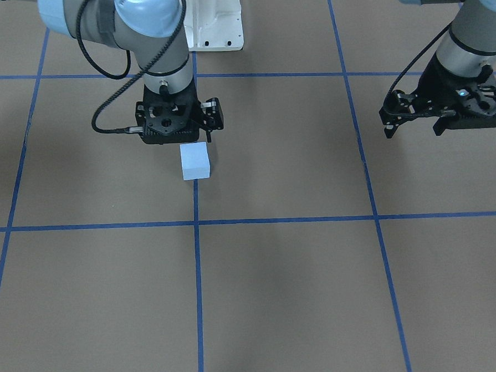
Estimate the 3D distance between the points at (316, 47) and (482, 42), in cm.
60.9
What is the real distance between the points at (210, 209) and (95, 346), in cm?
34.9
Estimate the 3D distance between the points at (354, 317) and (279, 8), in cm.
85.3
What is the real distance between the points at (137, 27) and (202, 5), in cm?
58.0
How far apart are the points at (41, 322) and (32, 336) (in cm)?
2.7
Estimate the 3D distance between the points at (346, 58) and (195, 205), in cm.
59.2
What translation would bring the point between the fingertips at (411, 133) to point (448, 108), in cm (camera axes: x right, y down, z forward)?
1.6, -3.0, -8.6
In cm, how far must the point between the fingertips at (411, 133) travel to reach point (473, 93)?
17.4
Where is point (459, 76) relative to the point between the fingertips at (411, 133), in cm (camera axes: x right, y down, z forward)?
-1.4, -6.2, -16.3
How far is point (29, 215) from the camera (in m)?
0.82
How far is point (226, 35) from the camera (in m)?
1.04
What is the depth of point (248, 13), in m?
1.09
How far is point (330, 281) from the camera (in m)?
0.80
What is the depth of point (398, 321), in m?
0.77
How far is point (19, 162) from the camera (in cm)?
87.4
